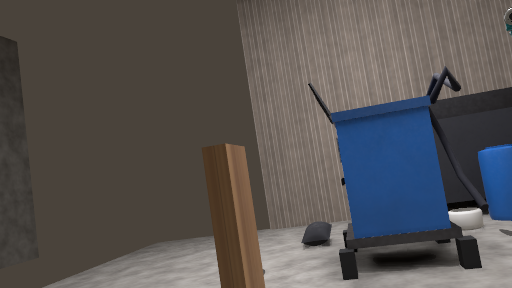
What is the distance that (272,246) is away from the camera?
545.4 centimetres

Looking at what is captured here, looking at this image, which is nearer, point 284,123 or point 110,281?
point 110,281

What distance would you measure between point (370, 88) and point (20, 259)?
24.031 ft

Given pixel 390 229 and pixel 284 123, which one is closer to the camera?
pixel 390 229

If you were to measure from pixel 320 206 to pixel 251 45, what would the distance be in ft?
10.333

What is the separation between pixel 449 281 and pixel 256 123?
4.882m

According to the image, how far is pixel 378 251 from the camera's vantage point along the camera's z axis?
4183 millimetres

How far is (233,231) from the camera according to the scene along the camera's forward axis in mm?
1881

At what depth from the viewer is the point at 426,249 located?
155.60 inches

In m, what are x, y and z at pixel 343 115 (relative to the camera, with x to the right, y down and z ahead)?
(0.746, -0.243, 3.479)

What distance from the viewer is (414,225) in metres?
3.321

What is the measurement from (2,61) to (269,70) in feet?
18.027

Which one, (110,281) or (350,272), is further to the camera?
(110,281)

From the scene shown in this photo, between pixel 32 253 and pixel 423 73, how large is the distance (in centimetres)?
815.8

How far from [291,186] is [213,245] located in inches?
68.18

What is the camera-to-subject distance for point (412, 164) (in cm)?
334.8

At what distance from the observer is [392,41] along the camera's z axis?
22.590ft

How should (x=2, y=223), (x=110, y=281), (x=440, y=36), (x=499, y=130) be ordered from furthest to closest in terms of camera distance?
(x=2, y=223), (x=440, y=36), (x=499, y=130), (x=110, y=281)

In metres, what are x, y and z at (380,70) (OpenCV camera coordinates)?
(2.108, -1.245, 6.908)

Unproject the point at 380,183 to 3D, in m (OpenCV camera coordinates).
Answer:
(1.038, 0.329, 3.399)

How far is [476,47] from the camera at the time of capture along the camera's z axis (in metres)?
6.573

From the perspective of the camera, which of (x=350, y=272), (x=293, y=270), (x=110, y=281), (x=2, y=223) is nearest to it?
(x=350, y=272)

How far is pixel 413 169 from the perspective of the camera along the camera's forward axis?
334.4 cm
